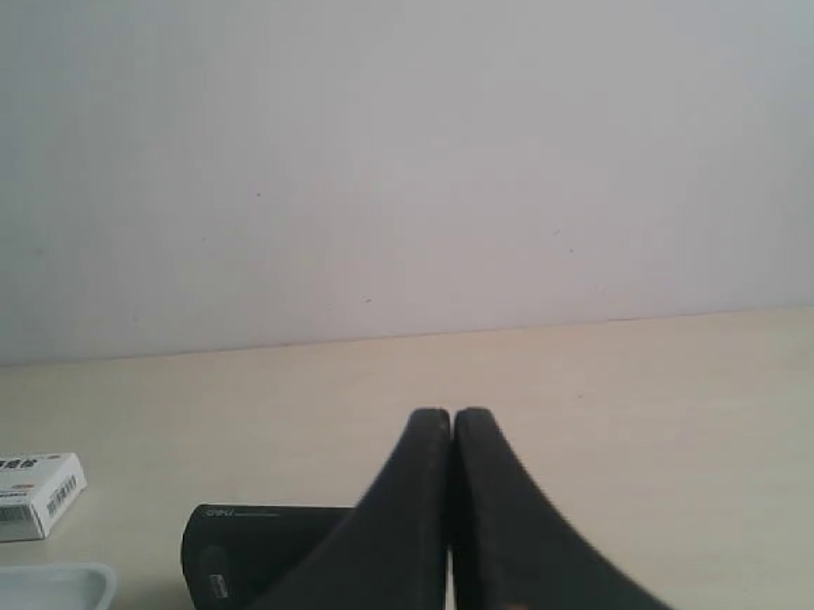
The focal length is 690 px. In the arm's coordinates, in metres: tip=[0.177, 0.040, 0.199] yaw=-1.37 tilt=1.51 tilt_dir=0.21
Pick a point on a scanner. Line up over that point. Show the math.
Scanner: at (248, 546)
Spot straight below the gripper: below the image
Gap right in the image ≈ -0.115 m
Gap up in the image ≈ 0.161 m
Image right, in the arm's axes = (cos(yaw), sin(yaw)) = (cos(-1.37), sin(-1.37)) = (0.199, -0.980)
Image up, in the arm's axes = (-sin(yaw), cos(yaw)) = (0.980, 0.199)
Move = gap right * image right + gap up * image up = -0.115 * (0.199, -0.980) + 0.161 * (0.980, 0.199) = (0.135, 0.145) m
Goal = tip + move = (0.177, 0.040) + (0.135, 0.145) = (0.312, 0.185) m
Length of the move = sqrt(0.135^2 + 0.145^2) = 0.198 m
Lined up already (within 0.02 m)? 0.198 >= 0.02, so no
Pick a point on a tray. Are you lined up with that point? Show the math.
Tray: at (56, 592)
Spot straight below the gripper: below the image
Gap right in the image ≈ -0.255 m
Gap up in the image ≈ 0.204 m
Image right, in the arm's axes = (cos(yaw), sin(yaw)) = (cos(-1.37), sin(-1.37)) = (0.199, -0.980)
Image up, in the arm's axes = (-sin(yaw), cos(yaw)) = (0.980, 0.199)
Move = gap right * image right + gap up * image up = -0.255 * (0.199, -0.980) + 0.204 * (0.980, 0.199) = (0.149, 0.290) m
Goal = tip + move = (0.177, 0.040) + (0.149, 0.290) = (0.326, 0.330) m
Length of the move = sqrt(0.149^2 + 0.290^2) = 0.326 m
Lined up (within 0.02 m)? 0.326 >= 0.02, so no
